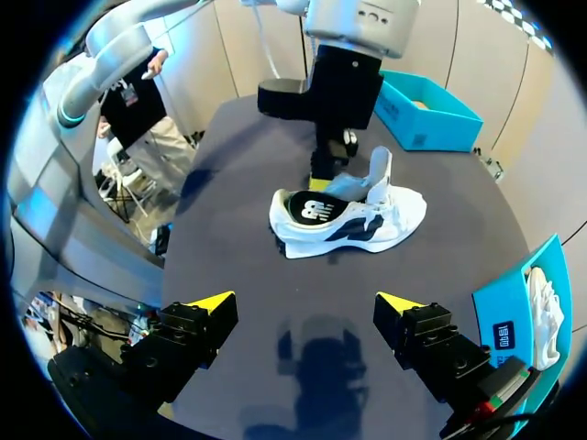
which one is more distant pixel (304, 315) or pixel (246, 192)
The farther one is pixel (246, 192).
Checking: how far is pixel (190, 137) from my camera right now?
About 185.2cm.
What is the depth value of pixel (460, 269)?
About 29.2cm from the camera.
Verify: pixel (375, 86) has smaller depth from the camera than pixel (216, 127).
yes
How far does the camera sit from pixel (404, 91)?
Depth: 59.9cm.
